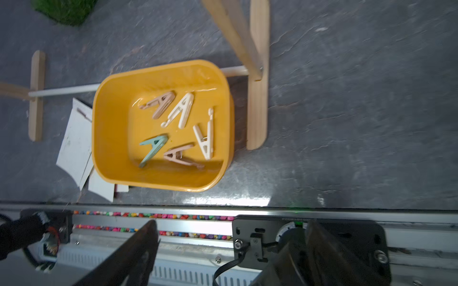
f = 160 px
Input: Can you see if the white clothespin at column 183, row 106 is left of the fingertips? Reply YES or NO.
Output: YES
Input: how far away is the yellow tray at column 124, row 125 from the camera in this shot
Answer in cm.
Output: 31.7
Input: Give the vertical distance between the gripper's pointing direction and the white clothespin at column 183, row 106 in the hand-mounted camera view. Answer in cm. Use signs: + is down.
Output: -1.1
Input: Am I, at my fingertips, closer than 10 cm to the green clothespin at column 158, row 141? Reply YES or NO.
Output: NO
Input: left/right distance from the fingertips to the yellow tray
Answer in cm. Use signs: + is left.
Output: 21.1
